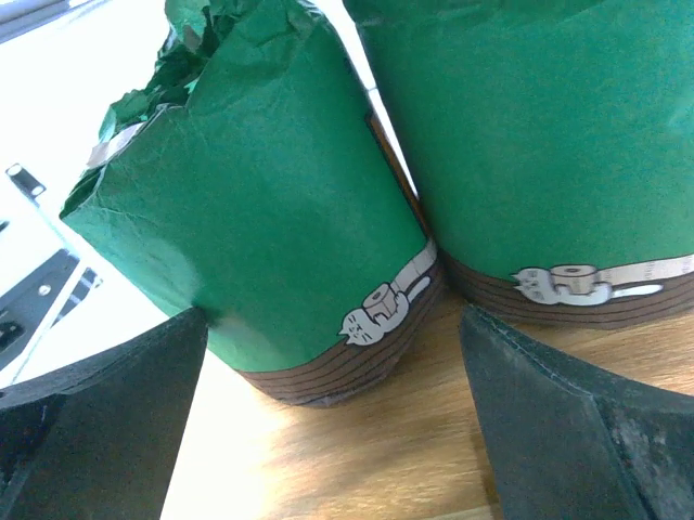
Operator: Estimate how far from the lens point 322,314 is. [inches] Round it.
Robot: 6
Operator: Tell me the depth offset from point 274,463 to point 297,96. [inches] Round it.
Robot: -2
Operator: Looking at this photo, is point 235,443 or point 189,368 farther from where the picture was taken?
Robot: point 235,443
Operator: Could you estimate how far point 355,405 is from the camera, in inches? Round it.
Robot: 7
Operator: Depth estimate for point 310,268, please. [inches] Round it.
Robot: 5
